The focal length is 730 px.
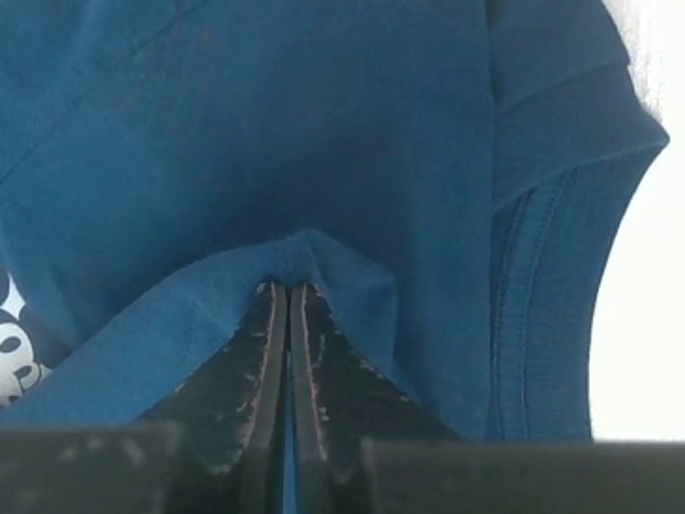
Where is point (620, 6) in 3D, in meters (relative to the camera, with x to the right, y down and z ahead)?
(0.067, -0.061, 0.180)

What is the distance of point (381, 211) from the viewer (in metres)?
0.197

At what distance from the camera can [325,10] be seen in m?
0.183

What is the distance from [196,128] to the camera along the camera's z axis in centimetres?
20.4

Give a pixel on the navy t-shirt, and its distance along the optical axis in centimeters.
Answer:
(254, 85), 19.6 centimeters

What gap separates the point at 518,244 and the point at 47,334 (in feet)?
0.570

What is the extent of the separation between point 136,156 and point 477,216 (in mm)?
99

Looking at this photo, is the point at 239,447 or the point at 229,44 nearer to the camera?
the point at 239,447

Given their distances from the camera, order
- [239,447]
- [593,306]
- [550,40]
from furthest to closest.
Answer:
[593,306], [550,40], [239,447]

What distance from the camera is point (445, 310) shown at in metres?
0.204

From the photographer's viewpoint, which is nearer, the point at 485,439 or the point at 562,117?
the point at 562,117

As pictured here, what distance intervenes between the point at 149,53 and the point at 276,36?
3.8cm

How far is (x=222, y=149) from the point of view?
0.205 m

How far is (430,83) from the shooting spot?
0.184 metres

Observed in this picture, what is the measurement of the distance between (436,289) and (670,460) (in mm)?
167

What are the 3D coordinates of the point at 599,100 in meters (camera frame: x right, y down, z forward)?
(0.061, -0.038, 0.177)

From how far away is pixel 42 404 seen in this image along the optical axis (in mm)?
246

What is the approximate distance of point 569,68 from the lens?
0.176 metres
